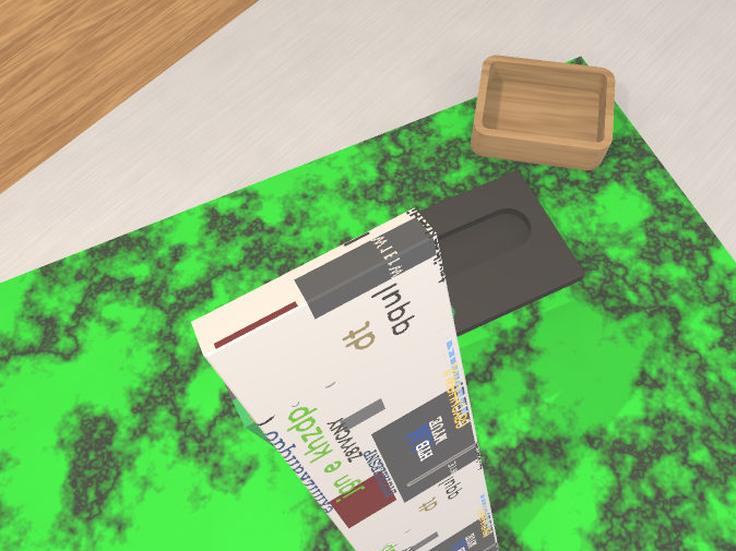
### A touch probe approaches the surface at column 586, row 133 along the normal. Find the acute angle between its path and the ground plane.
90°

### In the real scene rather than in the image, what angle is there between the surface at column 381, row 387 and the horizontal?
70°

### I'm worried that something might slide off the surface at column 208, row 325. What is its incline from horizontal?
20°

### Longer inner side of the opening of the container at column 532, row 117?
8 centimeters

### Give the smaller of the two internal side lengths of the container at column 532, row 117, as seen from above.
6 centimeters

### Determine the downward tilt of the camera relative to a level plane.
66°

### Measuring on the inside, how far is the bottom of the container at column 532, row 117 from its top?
2 centimeters

